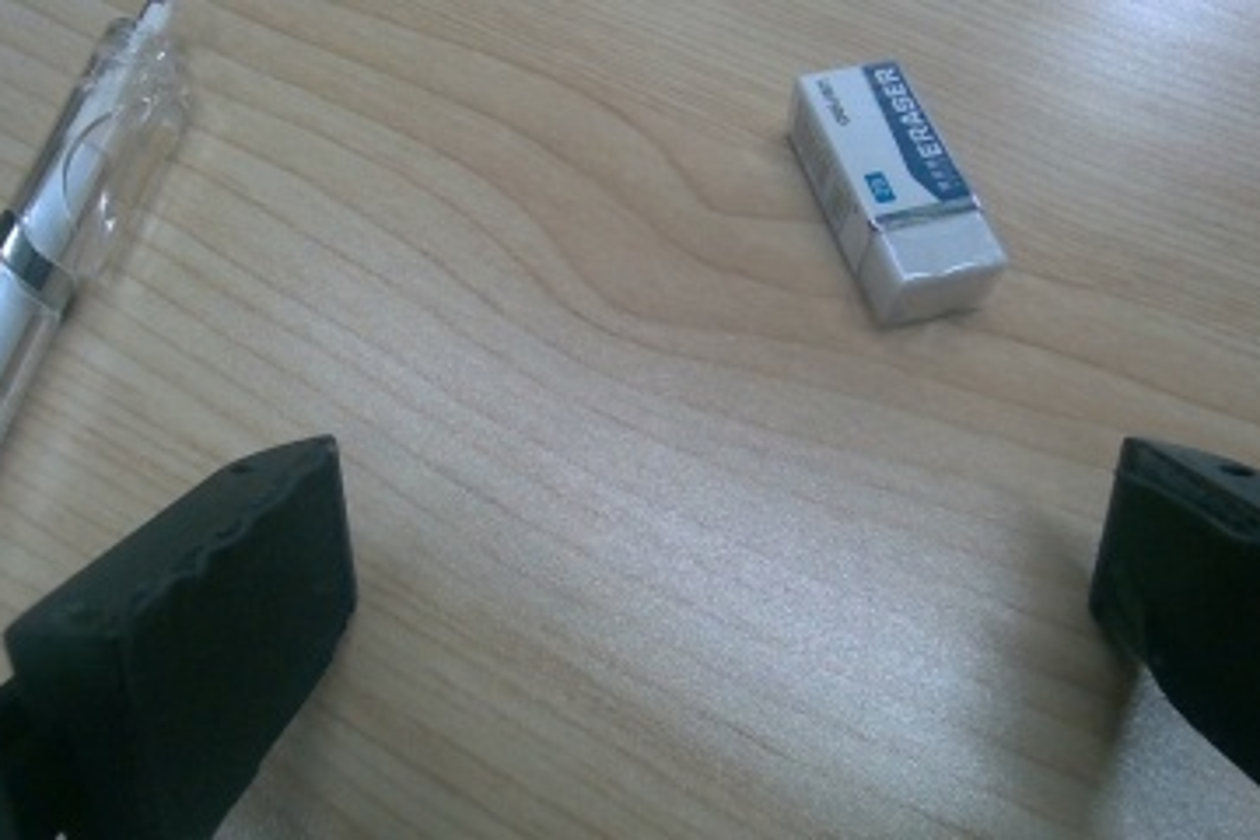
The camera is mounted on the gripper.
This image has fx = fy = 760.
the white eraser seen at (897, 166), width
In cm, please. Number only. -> 2.0
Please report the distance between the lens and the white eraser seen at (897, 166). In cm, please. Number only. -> 11.4
